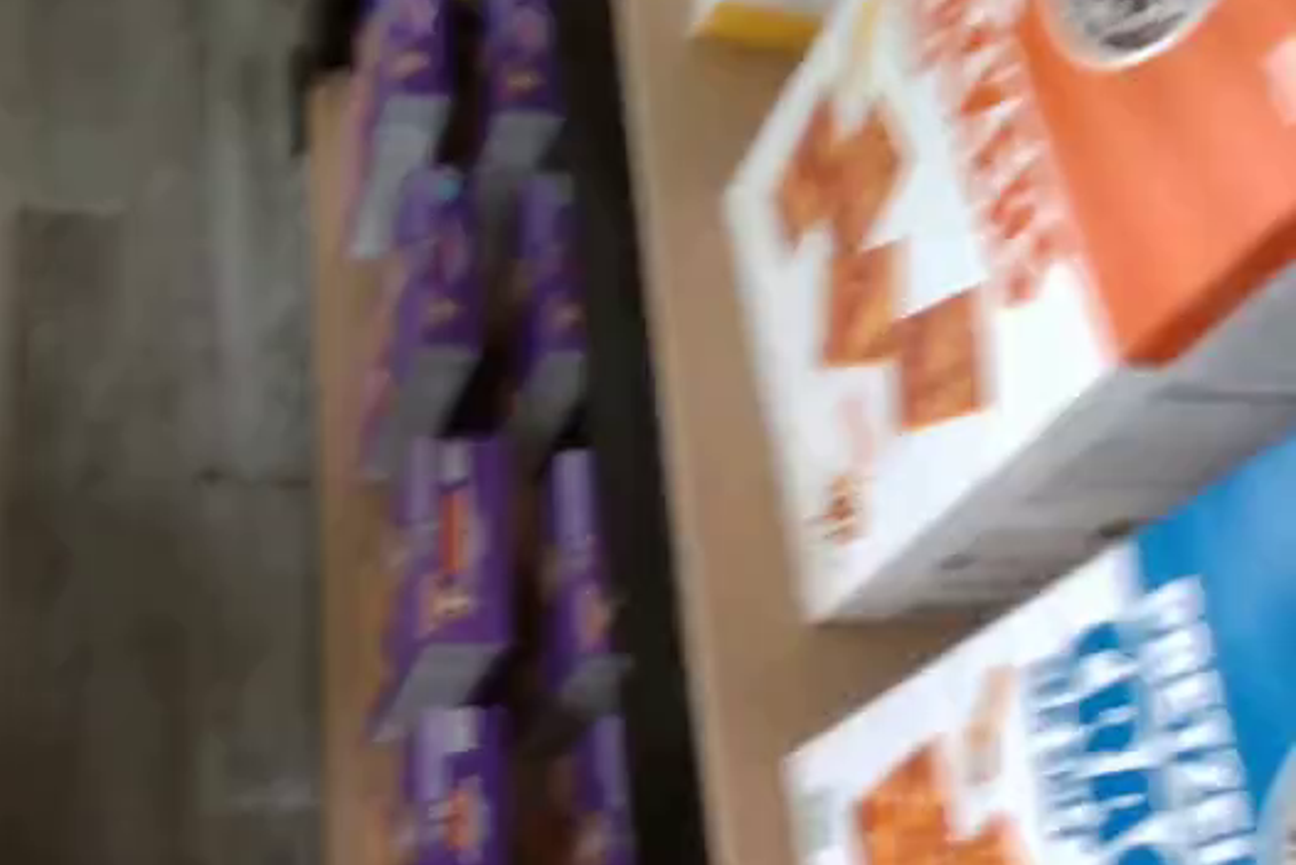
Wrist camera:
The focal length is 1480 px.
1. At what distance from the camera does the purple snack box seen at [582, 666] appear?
91.1cm.
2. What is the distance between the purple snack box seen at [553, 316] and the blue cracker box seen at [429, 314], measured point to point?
9.2cm.
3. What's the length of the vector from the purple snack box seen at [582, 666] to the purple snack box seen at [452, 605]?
9.6cm.
